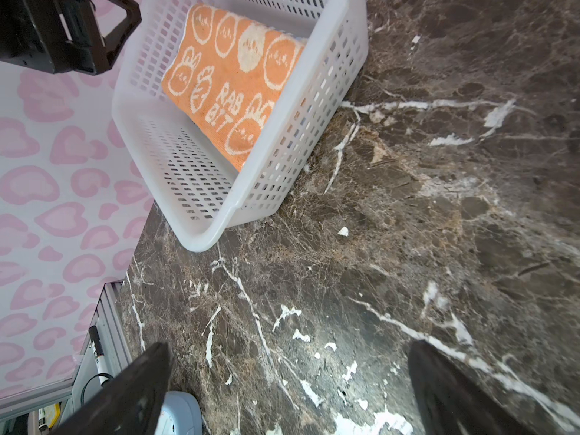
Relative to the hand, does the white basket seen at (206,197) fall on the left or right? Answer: Left.
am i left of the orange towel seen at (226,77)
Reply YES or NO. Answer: NO.
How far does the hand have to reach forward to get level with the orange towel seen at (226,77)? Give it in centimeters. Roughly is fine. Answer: About 28 cm.
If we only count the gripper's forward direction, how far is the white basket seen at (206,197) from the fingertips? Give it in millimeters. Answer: About 195 mm.
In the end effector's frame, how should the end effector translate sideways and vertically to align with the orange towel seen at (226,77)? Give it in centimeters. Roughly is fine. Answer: 7 cm to the left / 9 cm up.
